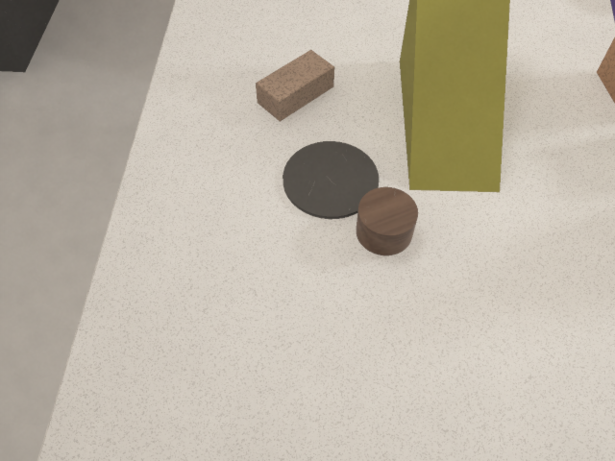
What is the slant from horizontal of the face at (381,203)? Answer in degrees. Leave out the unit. 0
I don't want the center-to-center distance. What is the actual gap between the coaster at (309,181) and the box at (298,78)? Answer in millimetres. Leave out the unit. 42
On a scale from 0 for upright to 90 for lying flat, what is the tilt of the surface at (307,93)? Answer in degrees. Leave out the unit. 0
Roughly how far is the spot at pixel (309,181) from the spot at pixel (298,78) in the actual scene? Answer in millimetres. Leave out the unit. 110
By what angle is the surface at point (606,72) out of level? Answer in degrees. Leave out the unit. 90
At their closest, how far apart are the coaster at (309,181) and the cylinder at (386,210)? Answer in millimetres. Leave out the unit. 4
